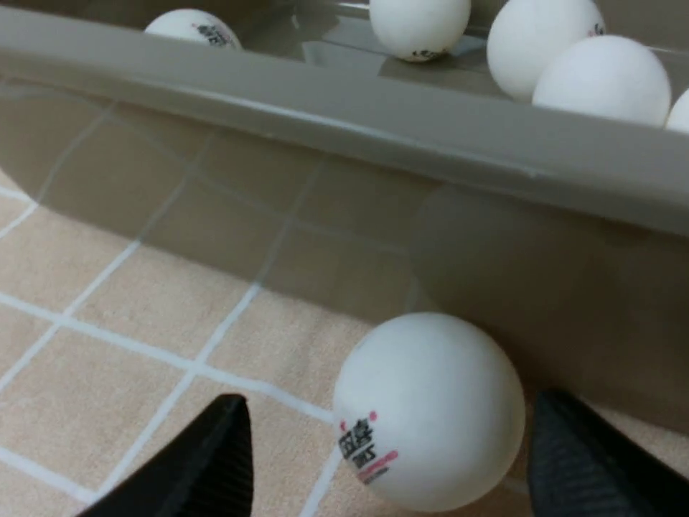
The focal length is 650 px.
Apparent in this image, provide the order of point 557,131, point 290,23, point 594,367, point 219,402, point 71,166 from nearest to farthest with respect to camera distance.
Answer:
point 557,131
point 219,402
point 594,367
point 71,166
point 290,23

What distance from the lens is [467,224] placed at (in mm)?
111

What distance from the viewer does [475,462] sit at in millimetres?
122

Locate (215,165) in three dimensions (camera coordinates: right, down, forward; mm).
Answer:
(-27, -20, 139)

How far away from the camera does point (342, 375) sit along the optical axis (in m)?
0.138

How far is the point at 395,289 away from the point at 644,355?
0.055m

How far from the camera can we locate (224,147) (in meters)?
0.129

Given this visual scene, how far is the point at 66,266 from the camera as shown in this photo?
0.212 meters

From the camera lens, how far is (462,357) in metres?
0.126

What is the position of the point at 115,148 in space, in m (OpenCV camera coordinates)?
(-0.054, -0.026, 0.157)

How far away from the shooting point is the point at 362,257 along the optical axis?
0.144 meters

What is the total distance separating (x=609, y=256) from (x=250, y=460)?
71mm

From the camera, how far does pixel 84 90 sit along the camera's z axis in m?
0.117

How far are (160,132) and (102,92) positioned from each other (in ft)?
0.075

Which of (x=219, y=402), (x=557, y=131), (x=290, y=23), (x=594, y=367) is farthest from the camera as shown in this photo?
(x=290, y=23)

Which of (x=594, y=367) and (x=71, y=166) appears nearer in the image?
(x=594, y=367)

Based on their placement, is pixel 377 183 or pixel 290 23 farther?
pixel 290 23

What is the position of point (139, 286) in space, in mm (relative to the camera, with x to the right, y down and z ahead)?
(-63, 9, 202)

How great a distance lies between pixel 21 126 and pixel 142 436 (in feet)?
0.283

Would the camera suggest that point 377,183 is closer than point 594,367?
Yes

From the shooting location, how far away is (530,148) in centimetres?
8.2

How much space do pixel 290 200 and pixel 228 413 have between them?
49 millimetres

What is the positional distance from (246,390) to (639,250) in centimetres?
10.9
